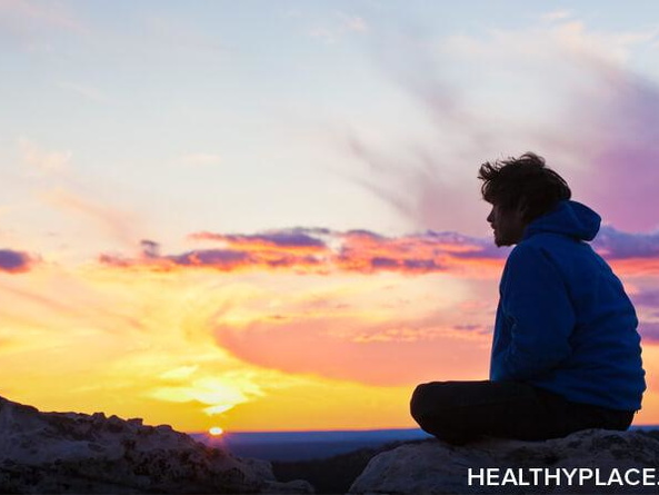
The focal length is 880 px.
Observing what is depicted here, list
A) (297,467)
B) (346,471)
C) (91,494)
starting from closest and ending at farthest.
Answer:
(91,494)
(346,471)
(297,467)

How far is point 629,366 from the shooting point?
6.41 metres

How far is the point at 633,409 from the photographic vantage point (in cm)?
663

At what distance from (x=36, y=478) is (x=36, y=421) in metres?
0.81

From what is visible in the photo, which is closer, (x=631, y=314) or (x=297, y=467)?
(x=631, y=314)

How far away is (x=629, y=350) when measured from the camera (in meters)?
6.42

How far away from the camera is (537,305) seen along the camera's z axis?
616 centimetres

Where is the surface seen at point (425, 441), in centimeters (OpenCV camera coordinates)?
(73, 148, 674)

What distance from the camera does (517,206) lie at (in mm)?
6904

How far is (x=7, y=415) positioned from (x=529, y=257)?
13.5 feet

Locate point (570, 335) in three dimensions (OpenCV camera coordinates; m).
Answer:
(1.71, 0.62, 6.29)

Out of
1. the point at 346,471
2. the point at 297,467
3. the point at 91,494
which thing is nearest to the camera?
the point at 91,494

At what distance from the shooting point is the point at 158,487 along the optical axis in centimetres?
630

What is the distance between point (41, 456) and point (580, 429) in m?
3.90

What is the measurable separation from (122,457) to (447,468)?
93.3 inches

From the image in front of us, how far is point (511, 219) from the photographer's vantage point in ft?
22.7

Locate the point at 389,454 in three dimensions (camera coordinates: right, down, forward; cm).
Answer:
(45, 155, 660)

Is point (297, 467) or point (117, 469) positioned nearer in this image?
point (117, 469)

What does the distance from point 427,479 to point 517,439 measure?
0.85 meters

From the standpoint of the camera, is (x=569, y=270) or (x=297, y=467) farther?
(x=297, y=467)

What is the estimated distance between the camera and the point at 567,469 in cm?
585

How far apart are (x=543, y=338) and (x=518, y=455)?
33.0 inches

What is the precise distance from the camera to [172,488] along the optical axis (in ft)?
20.8
